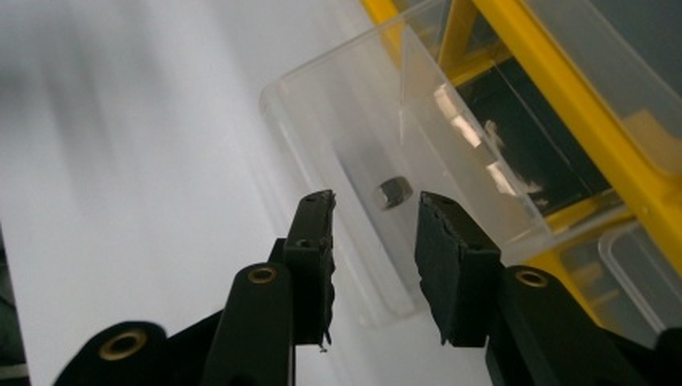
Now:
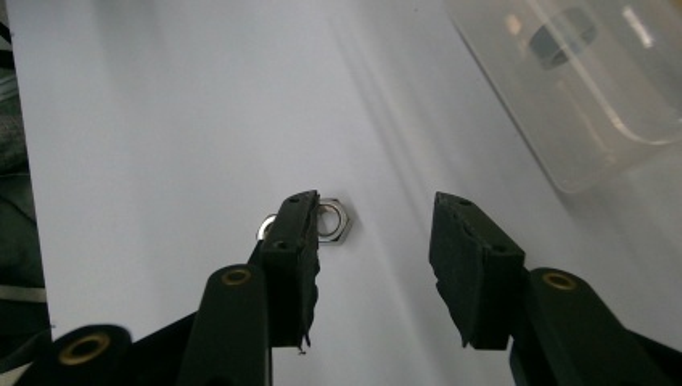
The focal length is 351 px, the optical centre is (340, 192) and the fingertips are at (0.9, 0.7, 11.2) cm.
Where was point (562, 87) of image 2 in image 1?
[393, 225]
